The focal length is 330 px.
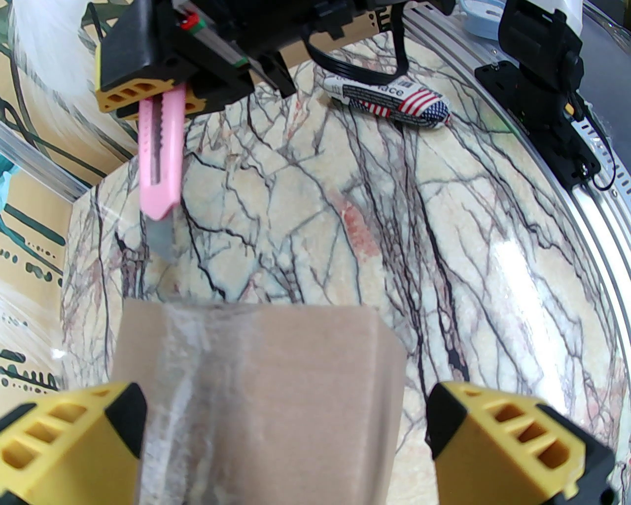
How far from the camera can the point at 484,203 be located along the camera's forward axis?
0.266 meters

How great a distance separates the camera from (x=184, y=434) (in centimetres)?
11.2

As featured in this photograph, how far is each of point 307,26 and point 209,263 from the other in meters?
0.284

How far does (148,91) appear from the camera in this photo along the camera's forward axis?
137mm

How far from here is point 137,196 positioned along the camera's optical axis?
1.553ft

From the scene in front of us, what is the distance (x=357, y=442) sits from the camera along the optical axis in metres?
0.092

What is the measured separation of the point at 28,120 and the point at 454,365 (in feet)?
2.413

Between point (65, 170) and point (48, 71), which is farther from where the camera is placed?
point (65, 170)

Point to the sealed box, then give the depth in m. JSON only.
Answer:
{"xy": [295, 385], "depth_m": 0.107}

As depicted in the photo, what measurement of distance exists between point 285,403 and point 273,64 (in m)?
0.151

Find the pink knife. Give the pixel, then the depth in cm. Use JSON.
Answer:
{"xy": [157, 158], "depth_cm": 14.9}

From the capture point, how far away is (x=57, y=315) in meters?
0.458

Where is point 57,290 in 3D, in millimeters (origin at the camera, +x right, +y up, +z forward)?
(-425, -89, 492)

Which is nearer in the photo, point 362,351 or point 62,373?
point 362,351

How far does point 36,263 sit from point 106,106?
490mm

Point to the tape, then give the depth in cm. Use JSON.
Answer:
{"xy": [182, 354], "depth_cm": 12.8}

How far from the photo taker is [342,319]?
112mm

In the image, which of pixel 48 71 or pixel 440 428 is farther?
pixel 48 71

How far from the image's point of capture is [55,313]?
1.518 feet

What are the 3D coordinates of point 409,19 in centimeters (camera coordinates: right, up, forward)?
(20.6, 37.0, 41.9)

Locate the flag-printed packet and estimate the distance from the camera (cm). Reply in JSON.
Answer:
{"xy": [394, 100], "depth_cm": 31.6}
